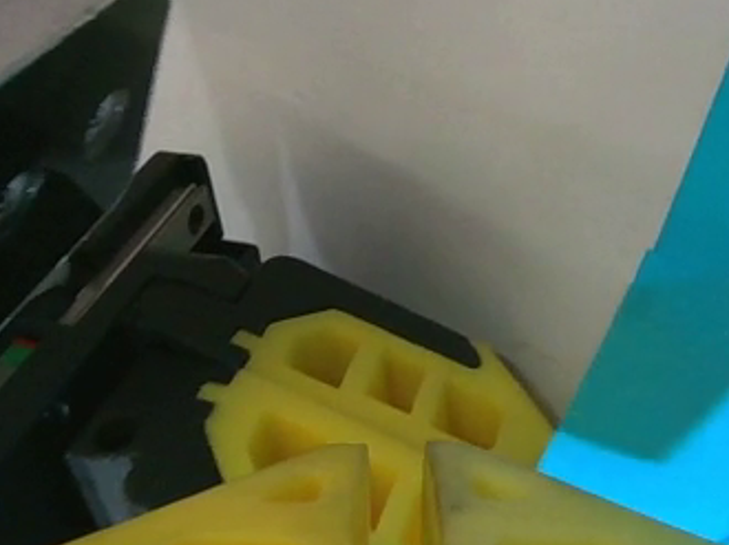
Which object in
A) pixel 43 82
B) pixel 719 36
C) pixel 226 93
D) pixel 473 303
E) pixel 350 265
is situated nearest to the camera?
pixel 43 82

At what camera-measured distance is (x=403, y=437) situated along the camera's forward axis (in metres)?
0.128

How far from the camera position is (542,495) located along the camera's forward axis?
8.0cm

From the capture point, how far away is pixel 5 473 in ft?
0.387

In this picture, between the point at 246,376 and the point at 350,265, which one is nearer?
the point at 246,376

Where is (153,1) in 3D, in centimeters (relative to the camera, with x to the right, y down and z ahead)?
(-2.6, -3.3, 10.3)

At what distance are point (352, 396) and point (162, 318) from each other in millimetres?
32

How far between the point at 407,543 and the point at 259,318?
0.042 meters

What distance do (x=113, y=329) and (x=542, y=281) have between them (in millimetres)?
70

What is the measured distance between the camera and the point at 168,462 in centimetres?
12.0

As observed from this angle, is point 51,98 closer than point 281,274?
Yes

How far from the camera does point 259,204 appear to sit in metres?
0.222

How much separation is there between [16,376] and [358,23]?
0.321ft

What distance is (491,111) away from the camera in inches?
6.00

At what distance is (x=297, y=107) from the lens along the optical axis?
203 mm

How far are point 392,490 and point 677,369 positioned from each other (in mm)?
44

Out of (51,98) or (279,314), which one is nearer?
(51,98)

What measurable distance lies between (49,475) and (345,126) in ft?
0.314

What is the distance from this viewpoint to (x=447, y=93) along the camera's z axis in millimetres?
161

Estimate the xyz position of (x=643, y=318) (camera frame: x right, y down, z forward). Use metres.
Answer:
(0.042, 0.007, 0.130)

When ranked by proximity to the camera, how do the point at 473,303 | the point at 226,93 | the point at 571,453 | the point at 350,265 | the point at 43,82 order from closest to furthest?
the point at 43,82 < the point at 571,453 < the point at 473,303 < the point at 350,265 < the point at 226,93

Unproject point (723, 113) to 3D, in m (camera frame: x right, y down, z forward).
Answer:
(0.049, -0.022, 0.115)

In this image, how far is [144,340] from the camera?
137mm
